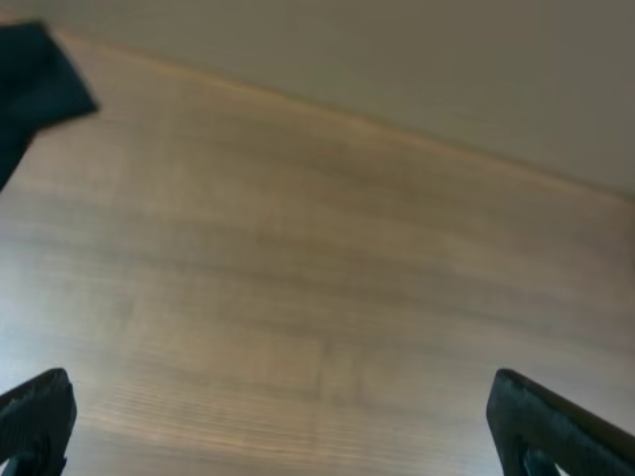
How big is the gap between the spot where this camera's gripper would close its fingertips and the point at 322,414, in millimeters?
271

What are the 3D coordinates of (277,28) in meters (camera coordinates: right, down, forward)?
(-0.041, -0.209, 0.427)

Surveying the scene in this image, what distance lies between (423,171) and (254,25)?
9.72 inches

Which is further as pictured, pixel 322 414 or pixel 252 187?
pixel 252 187

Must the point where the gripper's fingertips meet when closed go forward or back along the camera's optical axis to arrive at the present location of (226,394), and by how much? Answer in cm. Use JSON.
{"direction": "forward", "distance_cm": 23.2}

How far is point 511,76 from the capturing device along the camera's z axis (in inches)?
18.16

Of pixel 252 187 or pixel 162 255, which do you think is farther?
pixel 252 187

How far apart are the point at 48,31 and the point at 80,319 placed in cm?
32.9

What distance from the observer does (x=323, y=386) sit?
35.4 cm

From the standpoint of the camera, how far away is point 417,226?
1.544 feet

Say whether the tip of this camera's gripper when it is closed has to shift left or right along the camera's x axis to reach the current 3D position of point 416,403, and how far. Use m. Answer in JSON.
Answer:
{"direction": "right", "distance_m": 0.092}

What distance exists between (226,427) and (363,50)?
1.233 feet

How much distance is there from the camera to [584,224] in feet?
1.832

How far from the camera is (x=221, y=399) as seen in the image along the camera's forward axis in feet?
1.063

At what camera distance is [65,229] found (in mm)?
347

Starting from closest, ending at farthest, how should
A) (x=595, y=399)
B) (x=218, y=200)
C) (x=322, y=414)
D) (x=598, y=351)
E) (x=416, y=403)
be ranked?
(x=322, y=414) → (x=416, y=403) → (x=218, y=200) → (x=595, y=399) → (x=598, y=351)

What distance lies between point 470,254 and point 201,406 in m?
0.316

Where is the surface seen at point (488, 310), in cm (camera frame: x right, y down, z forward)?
(17.2, 7.3, 44.6)

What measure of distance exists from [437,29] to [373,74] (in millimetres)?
77

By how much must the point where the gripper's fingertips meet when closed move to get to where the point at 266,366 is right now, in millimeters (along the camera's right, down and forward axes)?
(-34, 71, 252)

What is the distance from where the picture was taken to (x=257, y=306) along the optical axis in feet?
1.212

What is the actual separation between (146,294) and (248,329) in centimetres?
8.9

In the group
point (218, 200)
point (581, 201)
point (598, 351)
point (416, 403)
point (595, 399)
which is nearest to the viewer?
point (416, 403)

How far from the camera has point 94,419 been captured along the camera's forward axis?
0.951 ft

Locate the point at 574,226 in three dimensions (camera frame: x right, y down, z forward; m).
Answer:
(0.315, -0.014, 0.550)

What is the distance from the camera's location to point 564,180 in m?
0.588

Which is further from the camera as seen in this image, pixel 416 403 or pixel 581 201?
pixel 581 201
